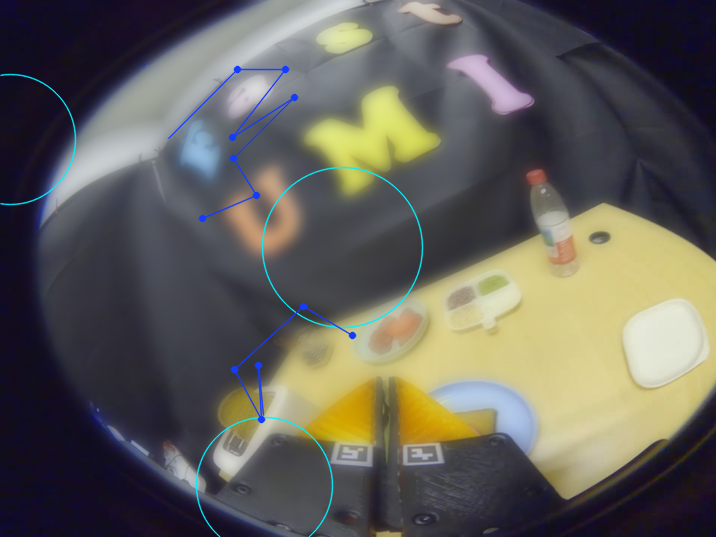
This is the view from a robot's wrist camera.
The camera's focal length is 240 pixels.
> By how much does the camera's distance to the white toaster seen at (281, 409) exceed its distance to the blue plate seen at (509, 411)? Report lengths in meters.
0.049 m.
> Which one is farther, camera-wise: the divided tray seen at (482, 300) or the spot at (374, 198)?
The spot at (374, 198).
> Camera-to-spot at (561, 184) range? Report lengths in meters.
0.532 m.
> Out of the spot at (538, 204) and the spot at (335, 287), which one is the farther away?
The spot at (335, 287).
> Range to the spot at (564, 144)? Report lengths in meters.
0.455 m.
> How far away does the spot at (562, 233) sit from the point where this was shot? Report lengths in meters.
0.306 m.
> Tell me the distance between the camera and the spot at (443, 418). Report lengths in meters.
0.086 m.
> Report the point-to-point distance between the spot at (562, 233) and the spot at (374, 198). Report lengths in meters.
0.555 m.
